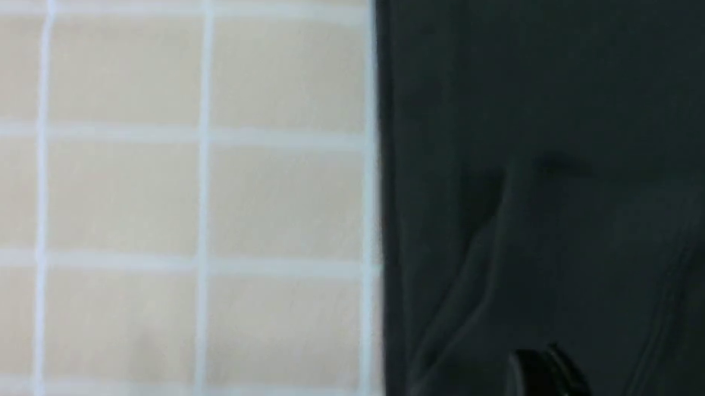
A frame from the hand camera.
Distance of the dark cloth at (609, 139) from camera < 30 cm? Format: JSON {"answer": true}
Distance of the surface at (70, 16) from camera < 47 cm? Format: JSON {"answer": true}
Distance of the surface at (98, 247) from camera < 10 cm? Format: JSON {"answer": false}
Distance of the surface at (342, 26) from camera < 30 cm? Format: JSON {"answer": true}
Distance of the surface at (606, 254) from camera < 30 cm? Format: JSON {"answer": true}
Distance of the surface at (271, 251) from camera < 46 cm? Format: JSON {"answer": true}
